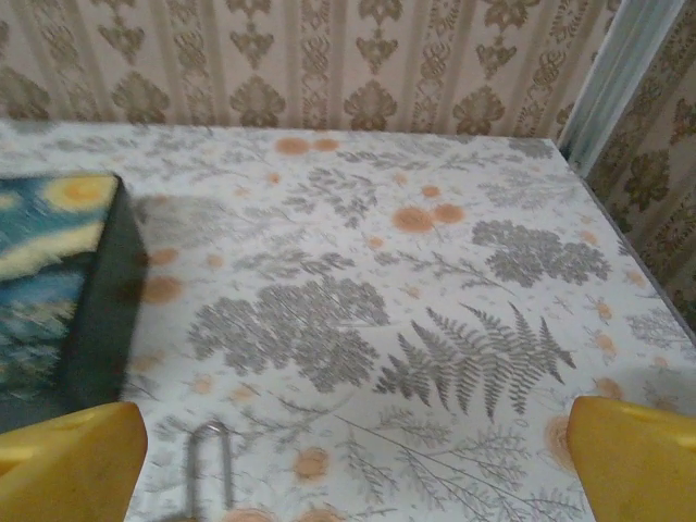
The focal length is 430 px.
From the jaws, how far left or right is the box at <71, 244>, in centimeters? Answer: Approximately 17.4 cm left.
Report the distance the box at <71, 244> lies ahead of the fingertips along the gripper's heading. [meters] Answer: The box at <71, 244>: 0.173 m.
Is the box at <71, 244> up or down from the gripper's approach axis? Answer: Go down.
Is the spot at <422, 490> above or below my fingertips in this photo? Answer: The spot at <422, 490> appears below the fingertips in the photo.
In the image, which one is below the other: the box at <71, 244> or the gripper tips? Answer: In the image, the gripper tips are below the box at <71, 244>.
